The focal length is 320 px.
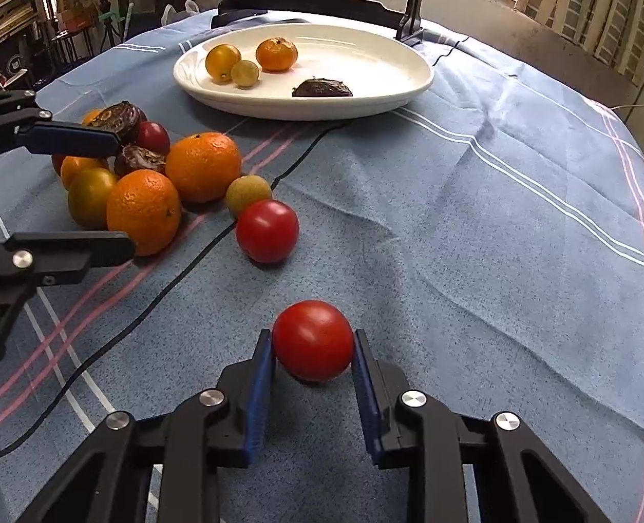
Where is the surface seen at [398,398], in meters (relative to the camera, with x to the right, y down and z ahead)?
(0.021, 0.037, 0.079)

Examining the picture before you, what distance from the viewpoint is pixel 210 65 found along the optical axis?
0.249 m

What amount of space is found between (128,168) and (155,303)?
0.083 meters

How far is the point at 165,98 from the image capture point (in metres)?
0.259

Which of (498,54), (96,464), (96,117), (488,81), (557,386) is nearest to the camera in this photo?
(96,464)

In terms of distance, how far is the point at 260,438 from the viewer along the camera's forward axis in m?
0.075

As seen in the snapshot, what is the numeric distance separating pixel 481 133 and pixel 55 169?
0.367 metres

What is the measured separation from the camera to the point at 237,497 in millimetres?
92

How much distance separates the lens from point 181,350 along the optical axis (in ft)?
0.412

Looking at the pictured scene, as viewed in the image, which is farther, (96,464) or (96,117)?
(96,117)

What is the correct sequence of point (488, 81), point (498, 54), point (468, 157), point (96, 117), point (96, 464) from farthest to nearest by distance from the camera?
point (498, 54), point (488, 81), point (468, 157), point (96, 117), point (96, 464)

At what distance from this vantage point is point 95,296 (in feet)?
0.437

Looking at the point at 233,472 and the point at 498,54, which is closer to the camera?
the point at 233,472

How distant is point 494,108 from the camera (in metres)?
0.295

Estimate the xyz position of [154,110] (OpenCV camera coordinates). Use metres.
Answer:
(-0.158, -0.144, 0.245)

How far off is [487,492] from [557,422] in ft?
0.317

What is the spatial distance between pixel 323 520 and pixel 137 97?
0.377 metres

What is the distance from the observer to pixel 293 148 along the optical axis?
0.694ft

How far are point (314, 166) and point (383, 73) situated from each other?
183 millimetres

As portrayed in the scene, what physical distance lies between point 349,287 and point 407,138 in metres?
0.145

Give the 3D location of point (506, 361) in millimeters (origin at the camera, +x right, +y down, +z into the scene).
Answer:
(90, 49, 130)

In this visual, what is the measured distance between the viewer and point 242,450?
6.4 centimetres

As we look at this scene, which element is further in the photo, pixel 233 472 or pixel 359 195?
pixel 359 195
